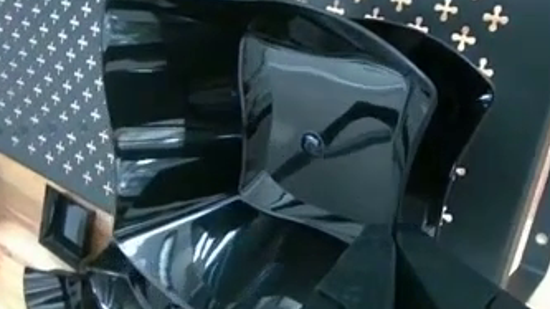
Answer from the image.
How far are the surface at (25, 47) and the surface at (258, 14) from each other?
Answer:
Approximately 20.6 cm.
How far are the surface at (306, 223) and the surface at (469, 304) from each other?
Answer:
Approximately 7.7 cm.
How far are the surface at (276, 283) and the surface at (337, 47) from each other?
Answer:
Approximately 6.0 cm.
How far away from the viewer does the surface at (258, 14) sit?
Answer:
Approximately 13.5 cm.
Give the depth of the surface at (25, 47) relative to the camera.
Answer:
Approximately 29.8 cm.
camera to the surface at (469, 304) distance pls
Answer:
Approximately 6.7 cm.
